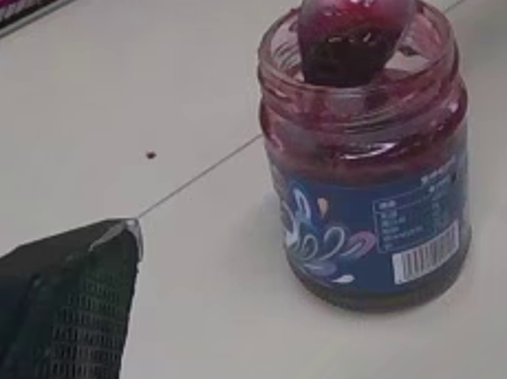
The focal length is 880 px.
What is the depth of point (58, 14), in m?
0.422
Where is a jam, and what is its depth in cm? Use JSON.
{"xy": [364, 155], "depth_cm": 22.3}
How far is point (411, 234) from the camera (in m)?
0.241
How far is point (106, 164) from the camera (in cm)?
32.8
